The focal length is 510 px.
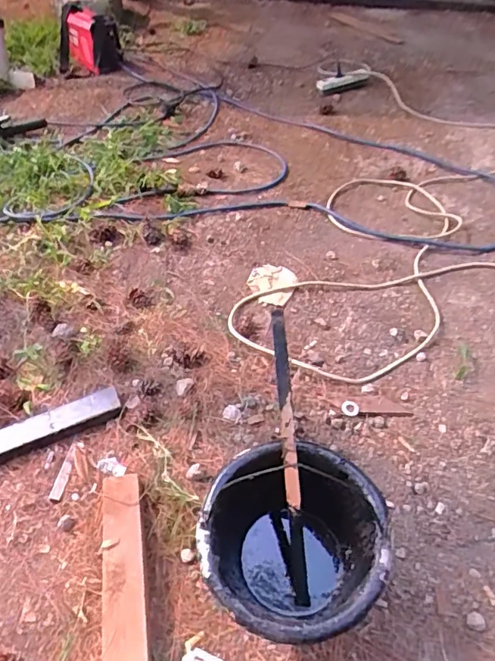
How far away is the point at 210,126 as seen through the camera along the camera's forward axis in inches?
67.98

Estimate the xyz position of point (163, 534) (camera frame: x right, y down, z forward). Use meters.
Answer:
(-0.137, 0.332, 0.816)

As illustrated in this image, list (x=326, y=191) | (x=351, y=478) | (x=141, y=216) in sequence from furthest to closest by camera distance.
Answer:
(x=326, y=191) > (x=141, y=216) > (x=351, y=478)

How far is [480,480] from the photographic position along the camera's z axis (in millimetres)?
900

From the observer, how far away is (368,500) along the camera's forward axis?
2.259 feet

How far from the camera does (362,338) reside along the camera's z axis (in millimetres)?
1129

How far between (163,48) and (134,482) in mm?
1935

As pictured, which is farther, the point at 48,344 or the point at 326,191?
the point at 326,191

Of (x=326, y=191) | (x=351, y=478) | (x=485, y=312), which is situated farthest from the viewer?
(x=326, y=191)

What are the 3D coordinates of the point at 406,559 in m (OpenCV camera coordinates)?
(0.251, 0.363, 0.800)

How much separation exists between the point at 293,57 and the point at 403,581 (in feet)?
7.796

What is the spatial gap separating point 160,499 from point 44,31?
2135 mm

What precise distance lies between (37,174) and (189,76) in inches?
31.69

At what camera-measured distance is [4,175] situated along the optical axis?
5.003 feet

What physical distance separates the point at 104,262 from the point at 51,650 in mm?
857

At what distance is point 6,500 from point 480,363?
0.970 m

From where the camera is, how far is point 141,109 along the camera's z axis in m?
1.732

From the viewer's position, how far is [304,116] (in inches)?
72.43

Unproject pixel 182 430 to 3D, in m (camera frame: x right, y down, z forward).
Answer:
(-0.120, 0.185, 0.935)

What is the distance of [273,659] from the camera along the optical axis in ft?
2.326

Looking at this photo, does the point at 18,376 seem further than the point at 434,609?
Yes

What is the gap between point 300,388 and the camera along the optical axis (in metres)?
1.005

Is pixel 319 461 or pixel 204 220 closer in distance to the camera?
pixel 319 461
